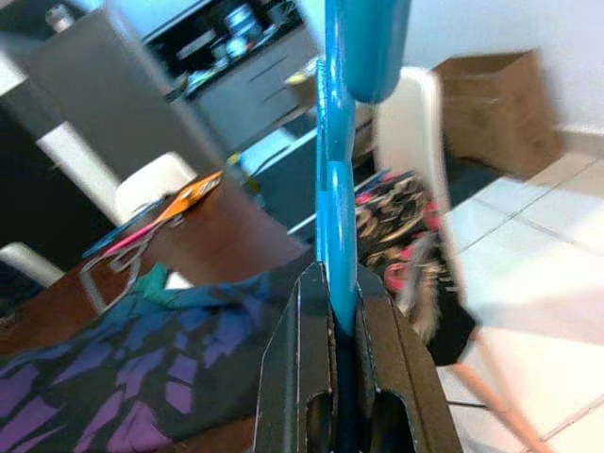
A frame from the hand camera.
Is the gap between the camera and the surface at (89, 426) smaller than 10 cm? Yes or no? no
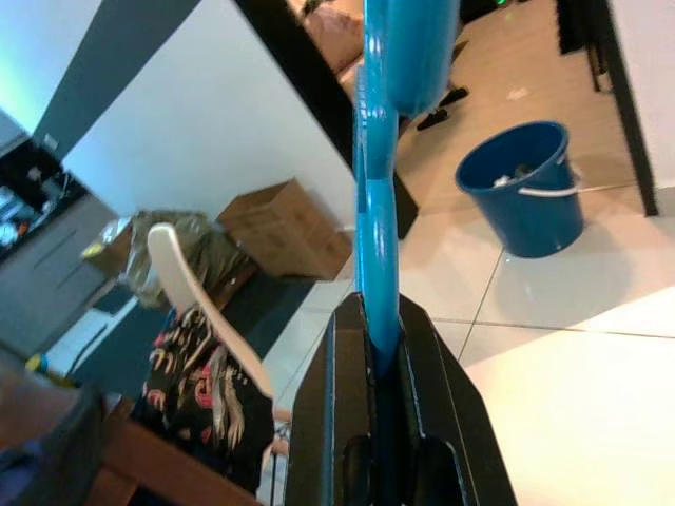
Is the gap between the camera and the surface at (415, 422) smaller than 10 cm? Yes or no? yes
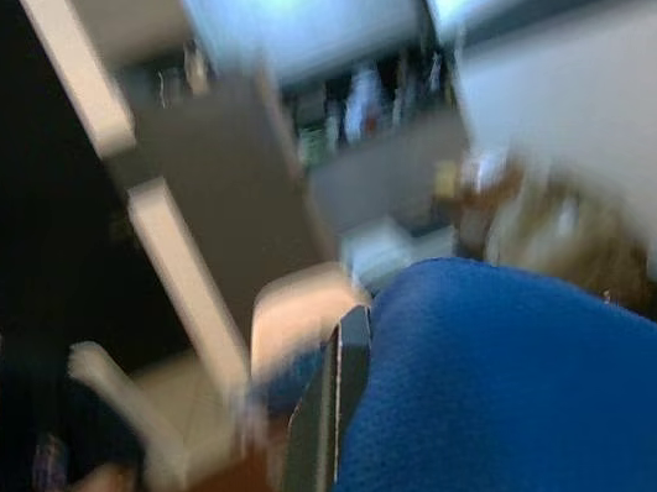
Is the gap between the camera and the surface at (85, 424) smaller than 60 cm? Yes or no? no
